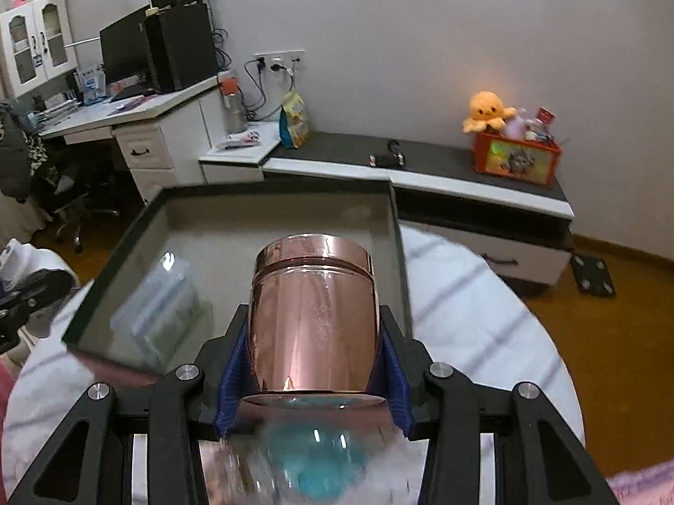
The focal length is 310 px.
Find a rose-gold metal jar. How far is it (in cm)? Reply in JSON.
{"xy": [313, 341], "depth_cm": 8.2}
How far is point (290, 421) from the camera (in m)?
0.183
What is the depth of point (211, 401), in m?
0.066
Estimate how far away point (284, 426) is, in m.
0.184
